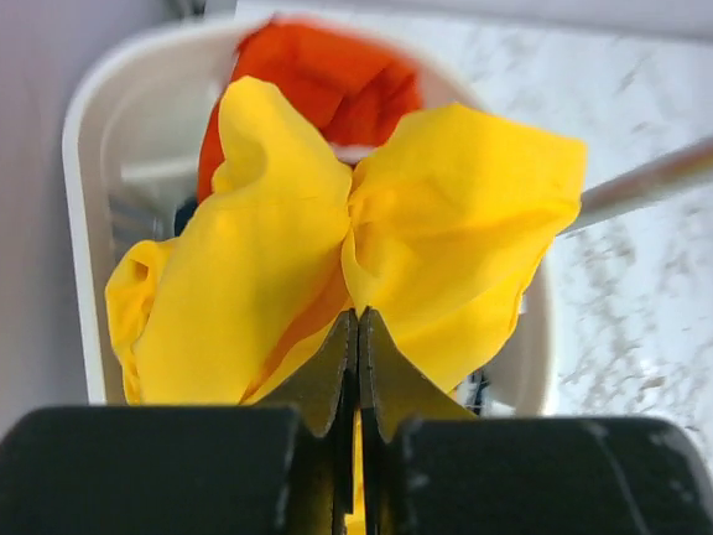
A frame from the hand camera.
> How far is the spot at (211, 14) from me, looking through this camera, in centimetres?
Depth: 53.2 centimetres.
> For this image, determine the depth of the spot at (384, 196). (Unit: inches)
About 7.2 inches from the camera.
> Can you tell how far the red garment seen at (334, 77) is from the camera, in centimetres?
33.3 centimetres from the camera.
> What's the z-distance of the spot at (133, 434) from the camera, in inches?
Depth: 1.4 inches.
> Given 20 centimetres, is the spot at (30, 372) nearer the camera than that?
Nope.
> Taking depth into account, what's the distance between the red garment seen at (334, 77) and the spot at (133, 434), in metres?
0.331 metres
